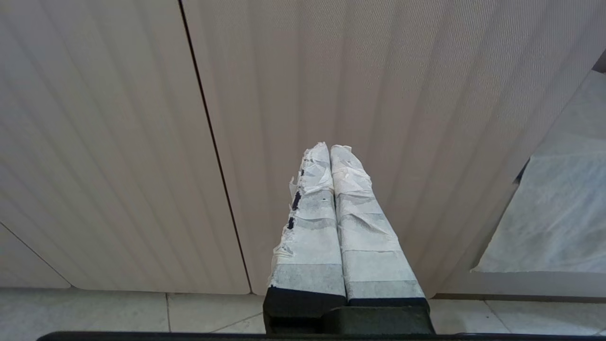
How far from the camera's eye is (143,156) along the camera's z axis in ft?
1.386

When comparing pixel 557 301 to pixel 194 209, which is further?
pixel 557 301

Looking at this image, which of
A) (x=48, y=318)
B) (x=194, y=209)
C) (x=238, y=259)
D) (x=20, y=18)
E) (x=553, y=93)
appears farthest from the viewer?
(x=48, y=318)

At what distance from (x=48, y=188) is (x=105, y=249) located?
16.7cm

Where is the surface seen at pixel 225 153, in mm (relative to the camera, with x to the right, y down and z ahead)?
(-105, -26, 413)

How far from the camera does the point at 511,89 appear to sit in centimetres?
33.8

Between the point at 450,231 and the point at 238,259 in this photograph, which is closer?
the point at 450,231

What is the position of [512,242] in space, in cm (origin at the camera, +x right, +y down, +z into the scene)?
(37.7, 12.6, 55.7)

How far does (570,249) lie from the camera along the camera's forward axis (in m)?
0.565

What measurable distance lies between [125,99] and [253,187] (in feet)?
0.646

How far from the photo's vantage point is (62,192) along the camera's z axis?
48.1cm

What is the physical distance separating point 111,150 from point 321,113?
0.289 meters

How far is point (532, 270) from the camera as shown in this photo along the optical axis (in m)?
0.612

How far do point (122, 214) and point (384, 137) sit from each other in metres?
0.435

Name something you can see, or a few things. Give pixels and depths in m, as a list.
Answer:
- ribbed cabinet door [118,142]: 0.407 m

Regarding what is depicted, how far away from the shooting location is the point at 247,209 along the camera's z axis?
491mm

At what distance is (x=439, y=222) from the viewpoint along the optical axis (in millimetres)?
505

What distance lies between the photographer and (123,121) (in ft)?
1.261
